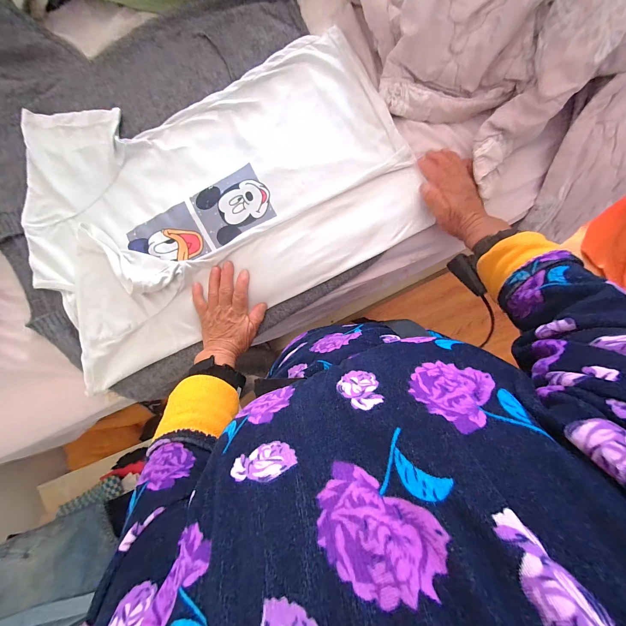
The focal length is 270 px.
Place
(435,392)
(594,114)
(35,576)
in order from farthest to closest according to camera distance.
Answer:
(35,576)
(594,114)
(435,392)

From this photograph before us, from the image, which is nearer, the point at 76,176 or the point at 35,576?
the point at 76,176

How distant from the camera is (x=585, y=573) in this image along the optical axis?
0.336ft

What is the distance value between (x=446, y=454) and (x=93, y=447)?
108.2 centimetres

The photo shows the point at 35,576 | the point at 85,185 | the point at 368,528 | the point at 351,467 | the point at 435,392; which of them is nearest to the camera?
the point at 368,528

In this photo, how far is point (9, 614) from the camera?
0.51 meters

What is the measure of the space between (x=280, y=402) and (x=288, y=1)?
629 mm

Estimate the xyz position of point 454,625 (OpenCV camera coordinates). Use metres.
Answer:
(0.049, 0.109, 0.095)

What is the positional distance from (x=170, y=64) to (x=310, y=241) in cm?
37.2

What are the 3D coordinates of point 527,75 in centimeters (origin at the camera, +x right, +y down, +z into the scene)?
(30.1, -33.4, 38.5)

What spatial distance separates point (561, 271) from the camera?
11.51 inches

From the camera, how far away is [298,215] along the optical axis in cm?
44.0

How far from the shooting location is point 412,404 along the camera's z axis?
0.577 feet

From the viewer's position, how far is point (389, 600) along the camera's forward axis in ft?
0.35

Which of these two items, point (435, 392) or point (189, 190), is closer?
point (435, 392)

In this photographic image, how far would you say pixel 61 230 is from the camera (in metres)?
0.45

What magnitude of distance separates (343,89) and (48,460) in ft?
4.19

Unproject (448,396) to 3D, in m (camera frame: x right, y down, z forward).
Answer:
(0.089, 0.055, 0.181)

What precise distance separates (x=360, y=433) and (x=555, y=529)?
9.2 centimetres

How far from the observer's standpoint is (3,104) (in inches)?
17.18

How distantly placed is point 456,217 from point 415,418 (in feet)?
1.12

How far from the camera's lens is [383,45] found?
41.6 cm
